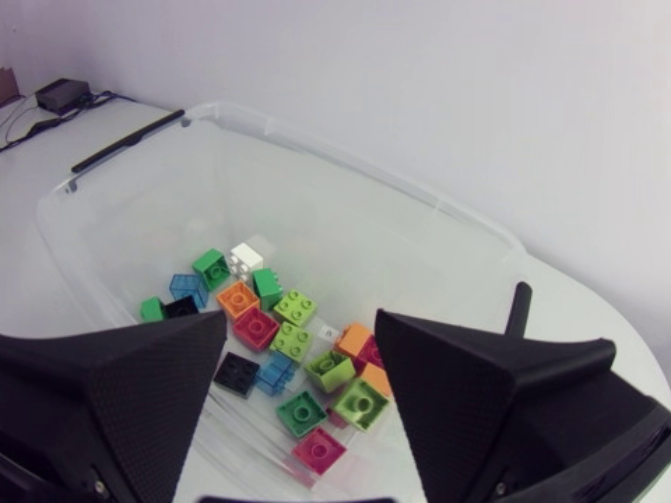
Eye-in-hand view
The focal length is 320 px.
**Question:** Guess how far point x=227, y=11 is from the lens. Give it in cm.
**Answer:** About 37.8 centimetres.

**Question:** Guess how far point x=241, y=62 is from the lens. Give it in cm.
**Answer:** About 42.7 centimetres.

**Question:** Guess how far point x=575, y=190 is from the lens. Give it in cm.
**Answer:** About 35.5 centimetres.

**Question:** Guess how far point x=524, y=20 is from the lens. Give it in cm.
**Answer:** About 25.3 centimetres.

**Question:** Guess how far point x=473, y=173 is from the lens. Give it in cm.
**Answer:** About 40.1 centimetres.

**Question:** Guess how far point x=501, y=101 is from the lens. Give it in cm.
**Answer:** About 32.9 centimetres.

